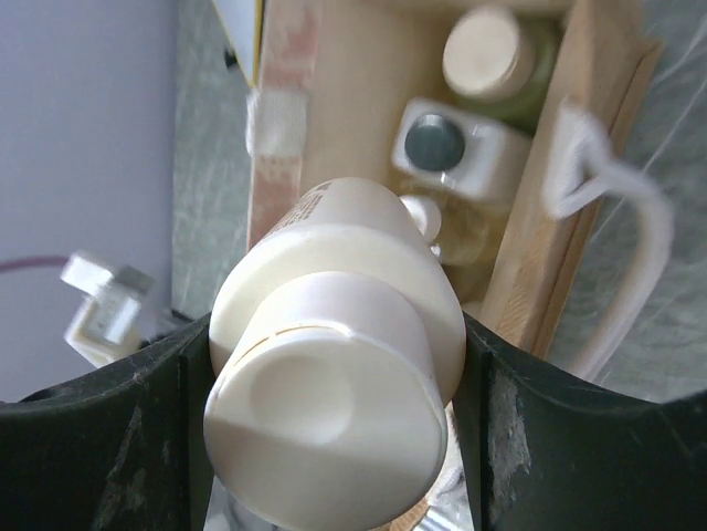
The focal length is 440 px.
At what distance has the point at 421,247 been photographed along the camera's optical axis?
115mm

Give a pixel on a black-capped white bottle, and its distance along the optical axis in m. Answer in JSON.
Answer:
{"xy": [464, 144], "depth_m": 0.259}

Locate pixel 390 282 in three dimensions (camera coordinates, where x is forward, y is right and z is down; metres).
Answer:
(0.105, 0.007, 0.005)

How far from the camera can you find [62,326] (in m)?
0.703

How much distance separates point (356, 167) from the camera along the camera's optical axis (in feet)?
0.977

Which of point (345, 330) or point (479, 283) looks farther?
point (479, 283)

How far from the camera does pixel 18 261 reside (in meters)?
0.636

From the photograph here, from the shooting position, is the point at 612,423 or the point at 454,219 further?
the point at 454,219

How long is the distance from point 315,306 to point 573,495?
0.176 feet

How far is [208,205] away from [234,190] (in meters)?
0.073

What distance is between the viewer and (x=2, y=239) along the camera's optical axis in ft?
2.021

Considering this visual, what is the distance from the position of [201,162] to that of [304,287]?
674 mm

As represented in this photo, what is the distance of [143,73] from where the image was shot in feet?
2.333

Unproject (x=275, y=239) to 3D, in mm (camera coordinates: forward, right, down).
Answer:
(106, -21, -6)

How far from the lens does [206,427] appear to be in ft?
0.283

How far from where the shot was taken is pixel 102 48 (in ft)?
2.158

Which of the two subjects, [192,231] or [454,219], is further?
[192,231]

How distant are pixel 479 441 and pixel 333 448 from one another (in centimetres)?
4.1
